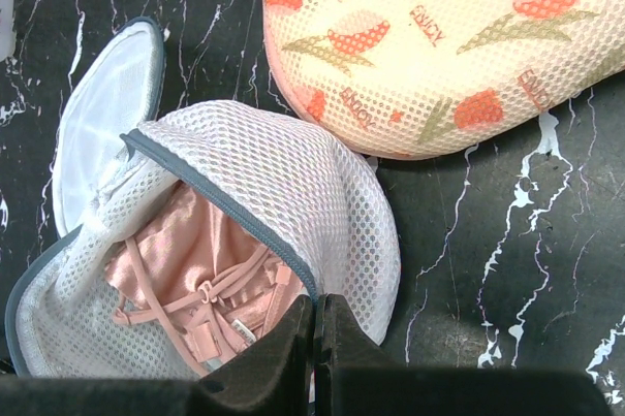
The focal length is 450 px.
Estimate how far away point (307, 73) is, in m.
0.217
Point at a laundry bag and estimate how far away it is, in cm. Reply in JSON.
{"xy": [229, 155], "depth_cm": 16.9}
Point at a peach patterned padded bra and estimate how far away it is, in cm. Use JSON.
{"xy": [202, 279], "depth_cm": 23.3}
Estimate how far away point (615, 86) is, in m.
0.209
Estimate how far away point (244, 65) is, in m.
0.290
